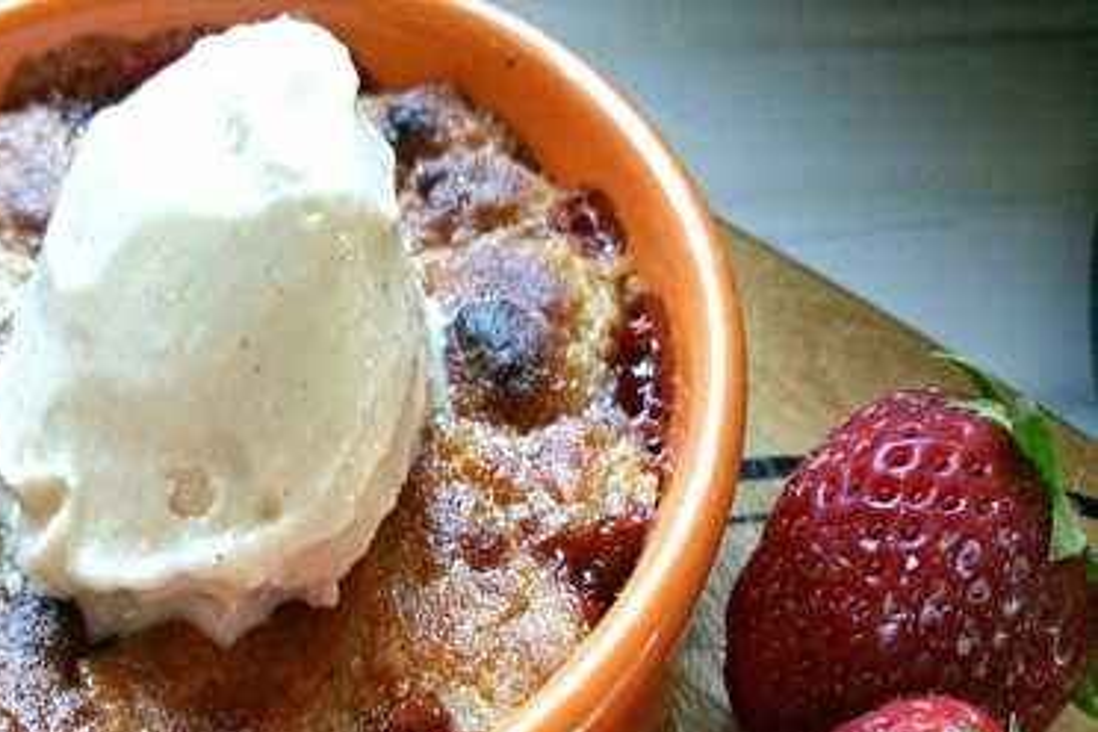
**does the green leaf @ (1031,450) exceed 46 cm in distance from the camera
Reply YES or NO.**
NO

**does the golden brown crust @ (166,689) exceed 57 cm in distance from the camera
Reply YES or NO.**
NO

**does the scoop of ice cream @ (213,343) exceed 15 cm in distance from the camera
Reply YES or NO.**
YES

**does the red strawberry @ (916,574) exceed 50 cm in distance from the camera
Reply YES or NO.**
NO

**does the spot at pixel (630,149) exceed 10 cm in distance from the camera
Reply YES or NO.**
YES

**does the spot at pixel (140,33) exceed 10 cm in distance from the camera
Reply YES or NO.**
YES

